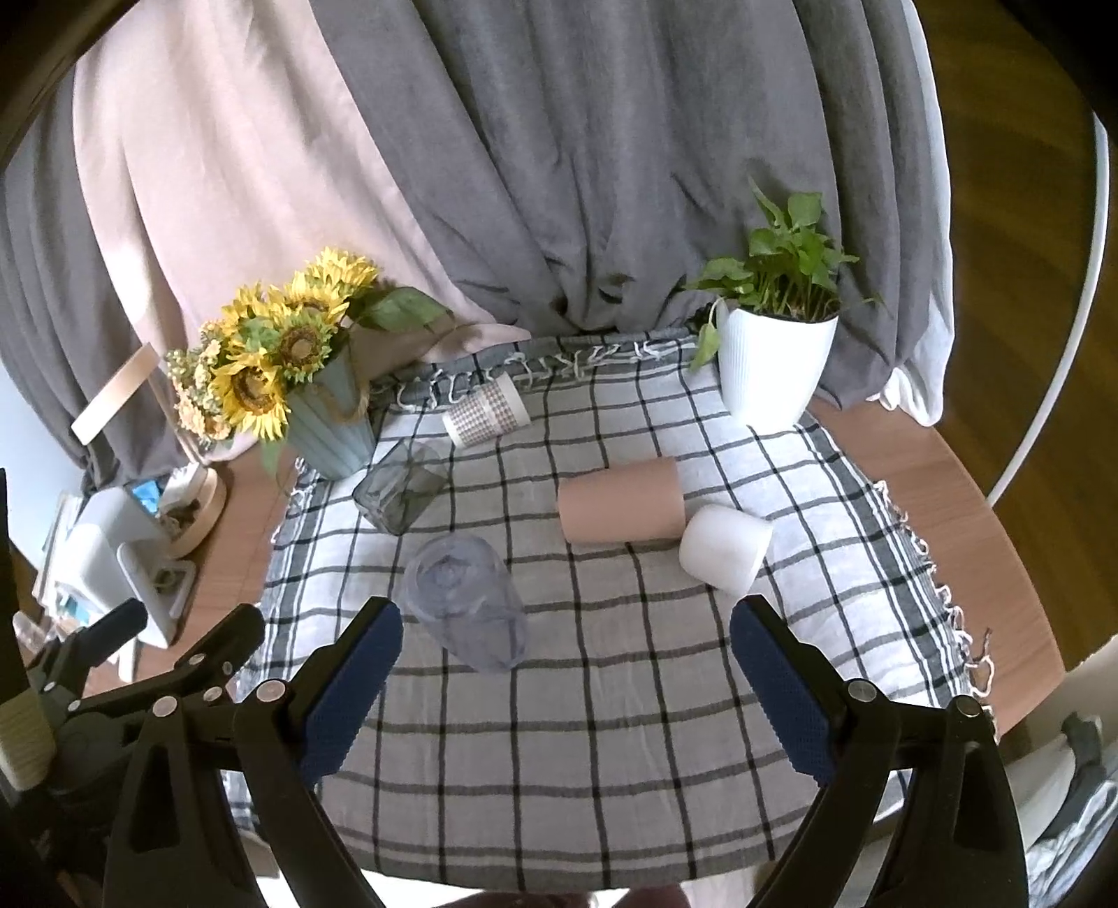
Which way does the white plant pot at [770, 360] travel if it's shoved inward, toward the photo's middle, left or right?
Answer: left
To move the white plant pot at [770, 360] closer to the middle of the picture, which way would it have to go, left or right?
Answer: left
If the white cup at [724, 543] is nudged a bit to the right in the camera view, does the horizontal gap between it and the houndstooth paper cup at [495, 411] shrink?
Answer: no
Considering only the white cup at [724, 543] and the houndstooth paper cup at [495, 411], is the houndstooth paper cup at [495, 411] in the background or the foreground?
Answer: the background
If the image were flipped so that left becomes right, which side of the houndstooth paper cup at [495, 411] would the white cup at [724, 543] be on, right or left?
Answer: left
